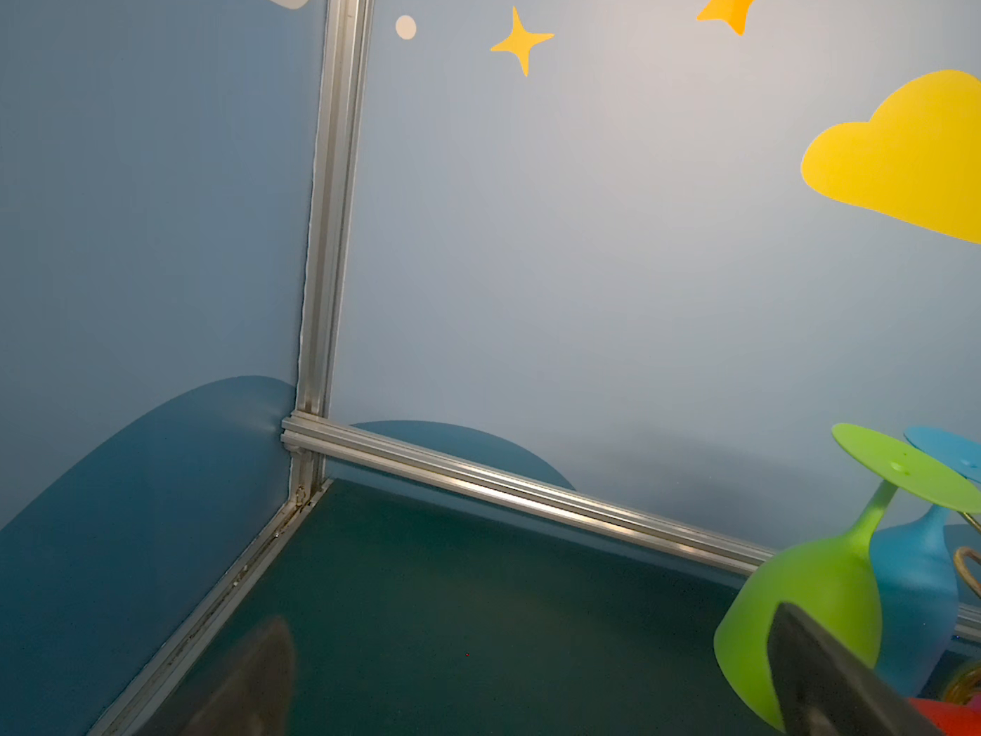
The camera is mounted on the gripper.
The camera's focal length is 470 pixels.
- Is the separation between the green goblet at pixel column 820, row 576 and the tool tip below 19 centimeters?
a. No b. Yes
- a
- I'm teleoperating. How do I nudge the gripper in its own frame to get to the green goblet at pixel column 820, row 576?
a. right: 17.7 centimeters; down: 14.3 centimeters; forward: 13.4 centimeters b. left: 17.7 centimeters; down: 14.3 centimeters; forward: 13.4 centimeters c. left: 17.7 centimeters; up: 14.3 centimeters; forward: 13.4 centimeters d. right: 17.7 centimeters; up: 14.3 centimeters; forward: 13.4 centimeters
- a
